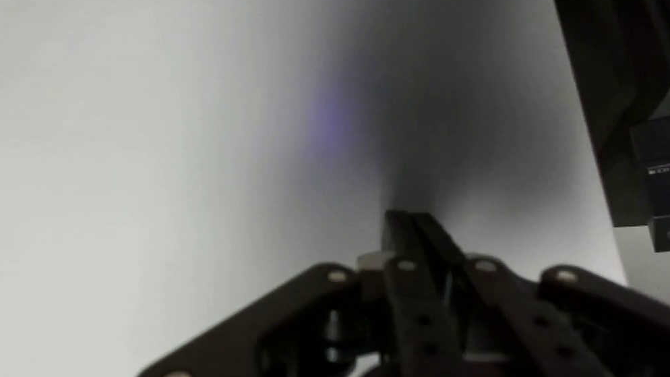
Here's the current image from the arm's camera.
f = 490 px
### what depth is point (x=524, y=324) at
9.7 cm

### Please tell me the depth of point (x=402, y=164) as seen from the camera.
17.6 cm

### Check the photo: how much farther is point (x=314, y=214) than point (x=598, y=371)?
9.9 cm

### Tell which is farther away: point (x=261, y=91) or point (x=627, y=303).
point (x=261, y=91)

### How far does point (x=500, y=276) lie from the point of view of this shot?
12.6 cm

